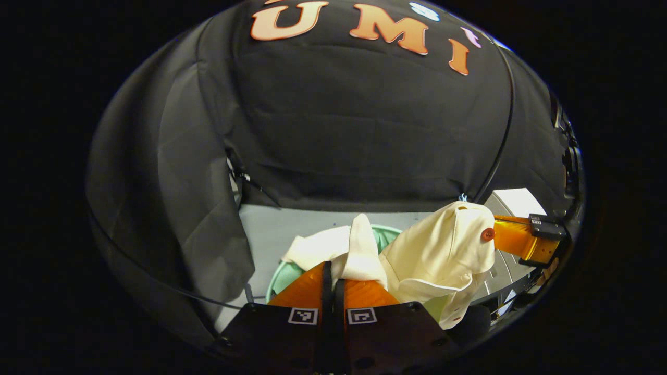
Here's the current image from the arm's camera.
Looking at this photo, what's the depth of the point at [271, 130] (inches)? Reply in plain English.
26.7 inches from the camera.
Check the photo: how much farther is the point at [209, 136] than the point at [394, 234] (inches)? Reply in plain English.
By about 8.0 inches.
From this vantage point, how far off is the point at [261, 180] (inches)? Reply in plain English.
About 34.0 inches.
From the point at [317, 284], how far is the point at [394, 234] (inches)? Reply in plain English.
About 11.5 inches.
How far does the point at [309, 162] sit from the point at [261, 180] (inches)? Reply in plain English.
The distance is about 11.8 inches.
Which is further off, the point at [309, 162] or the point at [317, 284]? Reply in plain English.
The point at [309, 162] is the farther one.
